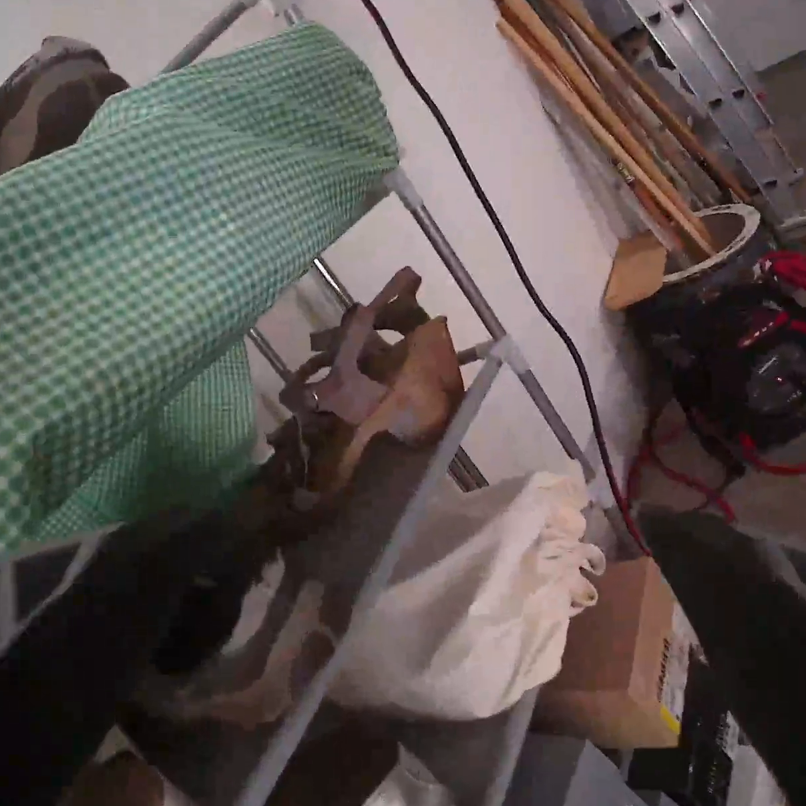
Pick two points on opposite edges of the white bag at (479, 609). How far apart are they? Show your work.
Real span ≈ 23.3 cm
Endpoints: (403, 716), (575, 475)
Span in pixels = √((575 - 403)² + (716 - 475)²) = 296 px
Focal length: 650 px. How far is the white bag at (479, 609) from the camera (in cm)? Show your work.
Distance = focal length · real span / span in pixels = 650 · 23.3 / 296 = 51.2 cm
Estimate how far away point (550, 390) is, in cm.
123.4
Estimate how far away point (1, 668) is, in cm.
6.3
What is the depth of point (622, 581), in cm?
57.9
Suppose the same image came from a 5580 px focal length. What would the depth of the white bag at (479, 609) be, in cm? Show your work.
Distance = focal length · real span / span in pixels = 5580 · 23.3 / 296 = 439.2 cm
